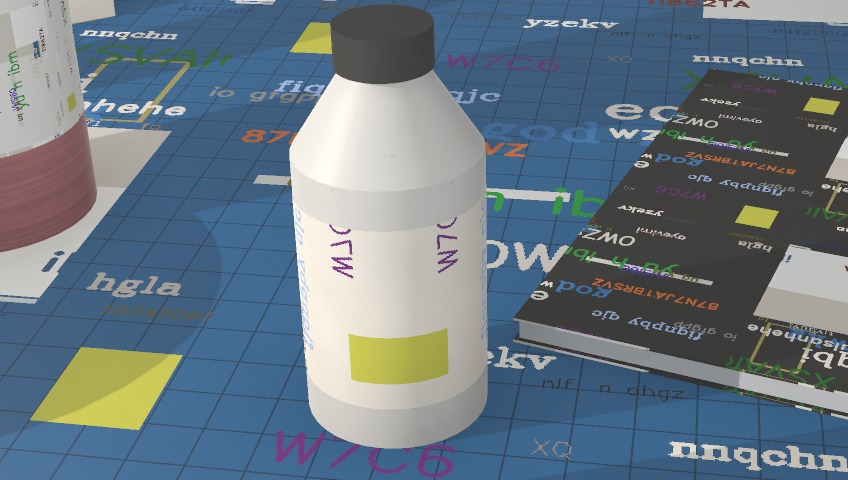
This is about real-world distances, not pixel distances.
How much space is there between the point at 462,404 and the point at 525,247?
0.400 feet

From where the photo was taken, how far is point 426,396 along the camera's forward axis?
44.9 centimetres

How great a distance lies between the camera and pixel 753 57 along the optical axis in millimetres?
732

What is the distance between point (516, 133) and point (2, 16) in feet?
0.773

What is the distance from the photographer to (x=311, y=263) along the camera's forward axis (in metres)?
0.437

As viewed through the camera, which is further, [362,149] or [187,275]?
[187,275]

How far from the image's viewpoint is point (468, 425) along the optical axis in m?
0.465

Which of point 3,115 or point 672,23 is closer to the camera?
point 3,115

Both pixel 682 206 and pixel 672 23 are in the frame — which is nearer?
pixel 682 206

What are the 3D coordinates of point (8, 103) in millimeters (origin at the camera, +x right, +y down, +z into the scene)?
(-158, -52, 551)

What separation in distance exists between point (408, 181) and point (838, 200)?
0.232 meters

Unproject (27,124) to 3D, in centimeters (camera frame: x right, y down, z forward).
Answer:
(-15.3, -4.4, 56.0)

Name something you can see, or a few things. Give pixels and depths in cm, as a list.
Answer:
- bottle (391, 239): 42.0 cm

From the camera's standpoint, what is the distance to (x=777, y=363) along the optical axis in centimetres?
47.5

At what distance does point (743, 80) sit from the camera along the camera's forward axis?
2.235ft

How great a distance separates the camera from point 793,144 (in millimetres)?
619

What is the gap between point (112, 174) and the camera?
0.634m

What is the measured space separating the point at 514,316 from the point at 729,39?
1.016 ft
